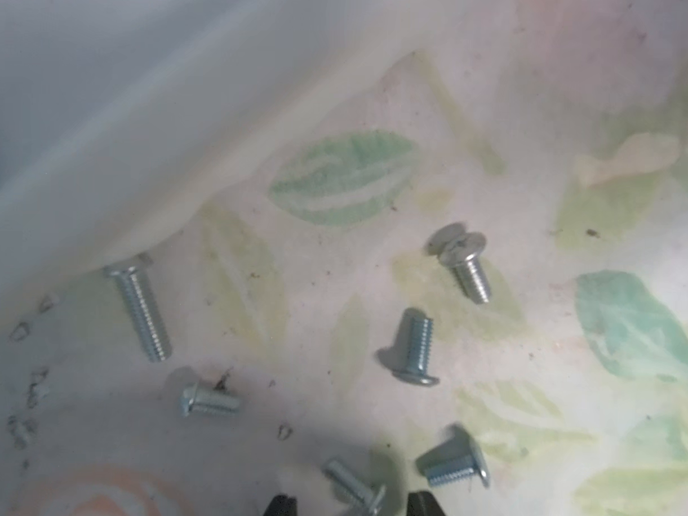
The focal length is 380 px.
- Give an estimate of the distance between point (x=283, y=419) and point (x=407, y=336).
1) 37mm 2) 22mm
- 1
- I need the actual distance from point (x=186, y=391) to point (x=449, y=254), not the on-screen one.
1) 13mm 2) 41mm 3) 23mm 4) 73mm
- 4
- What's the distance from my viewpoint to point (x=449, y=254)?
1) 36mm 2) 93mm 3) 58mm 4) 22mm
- 2
